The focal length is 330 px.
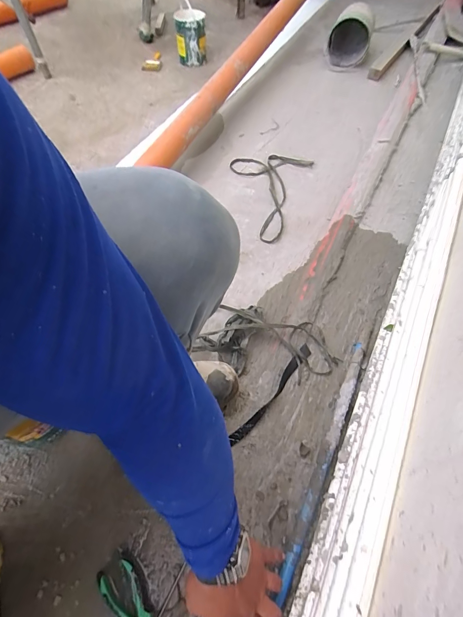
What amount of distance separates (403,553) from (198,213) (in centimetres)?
37.0

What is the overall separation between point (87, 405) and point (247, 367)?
547 millimetres

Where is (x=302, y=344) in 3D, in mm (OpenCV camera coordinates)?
(165, 84, 771)

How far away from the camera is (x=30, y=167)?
158 millimetres

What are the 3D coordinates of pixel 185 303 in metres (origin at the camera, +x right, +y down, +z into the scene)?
(-0.045, -0.004, 0.329)

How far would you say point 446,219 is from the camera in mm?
644

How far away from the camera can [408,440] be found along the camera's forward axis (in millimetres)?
402

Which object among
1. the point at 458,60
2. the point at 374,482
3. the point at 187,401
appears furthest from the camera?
the point at 458,60

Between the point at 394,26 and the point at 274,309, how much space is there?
193.4 centimetres

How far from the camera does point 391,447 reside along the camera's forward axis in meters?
0.40

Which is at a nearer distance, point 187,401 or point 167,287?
point 187,401

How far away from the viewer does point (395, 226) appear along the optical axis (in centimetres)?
97.3

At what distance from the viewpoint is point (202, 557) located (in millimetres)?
345

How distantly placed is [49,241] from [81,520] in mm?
625

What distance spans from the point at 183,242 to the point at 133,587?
581 mm

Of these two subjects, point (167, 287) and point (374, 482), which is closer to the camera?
point (167, 287)

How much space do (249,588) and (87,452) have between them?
0.41m

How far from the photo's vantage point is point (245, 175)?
1119 mm

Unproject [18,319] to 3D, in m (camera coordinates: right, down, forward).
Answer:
(-0.108, 0.006, 0.168)

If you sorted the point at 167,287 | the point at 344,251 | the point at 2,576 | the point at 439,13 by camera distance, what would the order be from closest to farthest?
the point at 167,287 < the point at 2,576 < the point at 344,251 < the point at 439,13

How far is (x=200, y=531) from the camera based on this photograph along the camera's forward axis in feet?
1.10

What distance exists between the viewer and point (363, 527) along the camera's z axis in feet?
1.18

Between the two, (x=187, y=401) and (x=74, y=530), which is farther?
(x=74, y=530)
